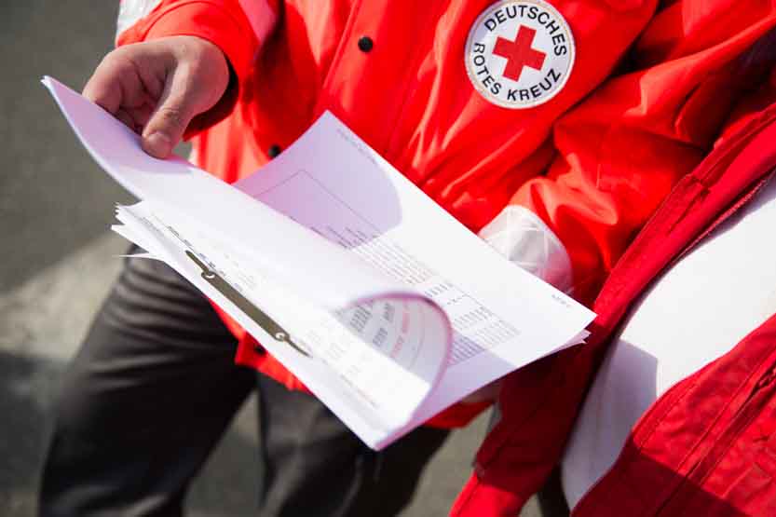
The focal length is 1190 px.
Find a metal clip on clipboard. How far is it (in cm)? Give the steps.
Location: (247, 306)
Edges: (186, 254), (310, 357)
Apparent span = √((310 − 186)² + (357 − 254)²) = 161 px
Physical span ≈ 12.5 cm
Distance = focal length × physical span ÷ apparent span = 1190 × 12.5 ÷ 161 = 92.4 cm
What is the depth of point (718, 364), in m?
0.944
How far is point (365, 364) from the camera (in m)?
0.895
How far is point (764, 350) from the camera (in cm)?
93.8
